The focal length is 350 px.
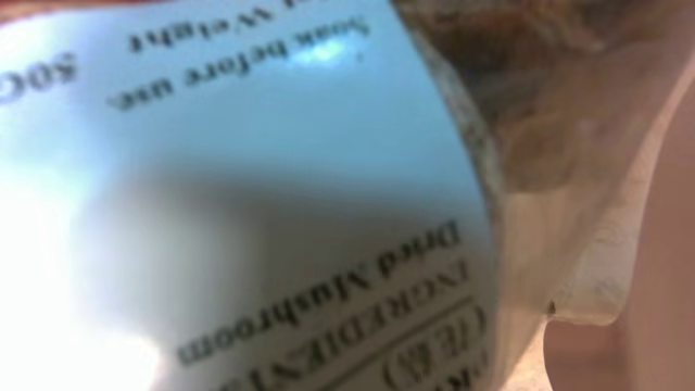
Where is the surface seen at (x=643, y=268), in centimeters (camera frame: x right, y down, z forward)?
(37.1, 9.3, 43.2)

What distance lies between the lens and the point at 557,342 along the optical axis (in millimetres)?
437

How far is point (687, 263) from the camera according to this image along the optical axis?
1.260 feet

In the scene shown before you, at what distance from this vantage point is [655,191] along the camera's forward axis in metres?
0.425

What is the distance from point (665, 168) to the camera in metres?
0.415

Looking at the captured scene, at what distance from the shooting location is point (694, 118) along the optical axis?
0.393 metres

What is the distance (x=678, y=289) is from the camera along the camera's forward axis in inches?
15.37

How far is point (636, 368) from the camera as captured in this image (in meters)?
0.429

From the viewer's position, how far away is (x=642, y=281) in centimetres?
43.2

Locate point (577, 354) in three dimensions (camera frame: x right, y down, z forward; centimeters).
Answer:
(29.2, 20.1, 43.7)

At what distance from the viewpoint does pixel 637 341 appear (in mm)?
431
